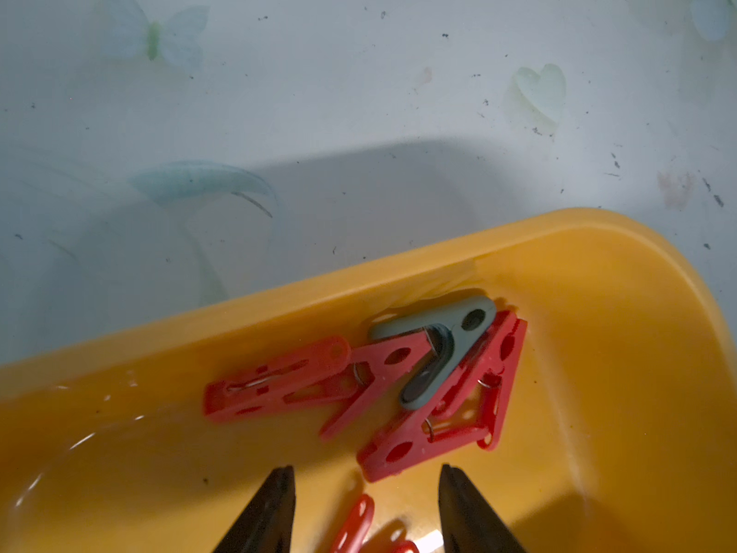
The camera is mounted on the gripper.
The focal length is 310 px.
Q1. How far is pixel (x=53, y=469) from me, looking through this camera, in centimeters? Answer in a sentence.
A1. In this image, the depth of pixel (x=53, y=469) is roughly 10.0 centimeters.

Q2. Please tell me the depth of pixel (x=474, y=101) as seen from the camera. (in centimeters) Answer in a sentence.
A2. The distance from the camera to pixel (x=474, y=101) is 16.7 centimeters.

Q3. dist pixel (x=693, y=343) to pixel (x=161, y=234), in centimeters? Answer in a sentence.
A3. Measured point to point, pixel (x=693, y=343) and pixel (x=161, y=234) are 18.7 centimeters apart.

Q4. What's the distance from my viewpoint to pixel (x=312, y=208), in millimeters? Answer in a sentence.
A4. The camera is separated from pixel (x=312, y=208) by 138 millimeters.

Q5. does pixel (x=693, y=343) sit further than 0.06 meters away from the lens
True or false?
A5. True

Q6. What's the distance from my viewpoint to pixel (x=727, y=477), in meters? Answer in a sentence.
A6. The camera is separated from pixel (x=727, y=477) by 0.091 meters.

